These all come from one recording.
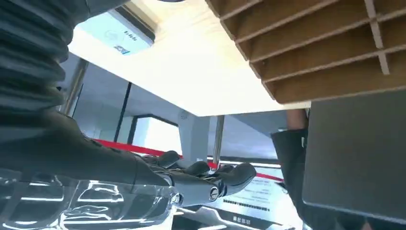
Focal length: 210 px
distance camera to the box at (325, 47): 7.0 in
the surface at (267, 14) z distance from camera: 6.8 in
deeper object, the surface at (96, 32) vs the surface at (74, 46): the surface at (74, 46)
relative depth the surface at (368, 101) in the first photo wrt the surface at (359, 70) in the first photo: 3.3 in
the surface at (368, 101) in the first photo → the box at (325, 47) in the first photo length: 5.5 in
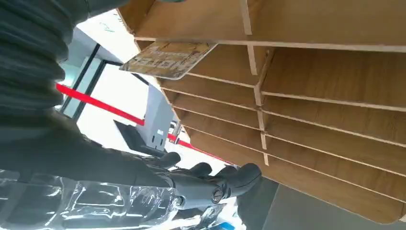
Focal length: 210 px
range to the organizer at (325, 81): 4.6 in
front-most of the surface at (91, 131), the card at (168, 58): the card at (168, 58)
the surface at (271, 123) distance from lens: 6.6 in
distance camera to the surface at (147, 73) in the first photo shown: 19.7 in
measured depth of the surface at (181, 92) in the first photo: 23.3 in
